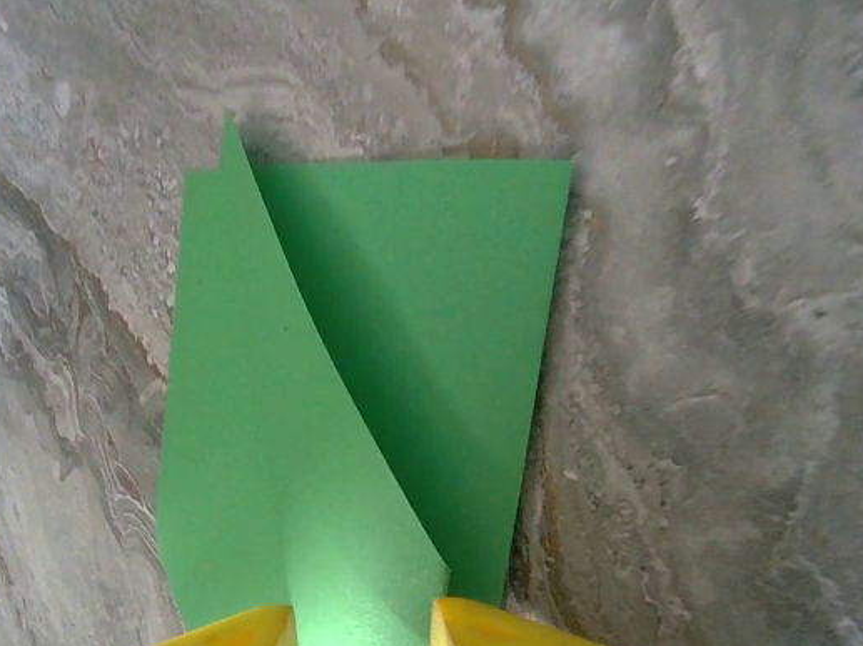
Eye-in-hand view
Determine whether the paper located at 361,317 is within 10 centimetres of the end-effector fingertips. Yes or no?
yes

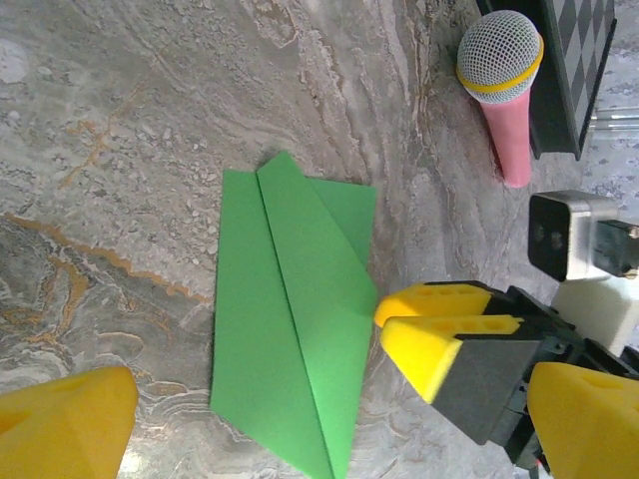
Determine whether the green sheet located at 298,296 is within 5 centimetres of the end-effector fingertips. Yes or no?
no

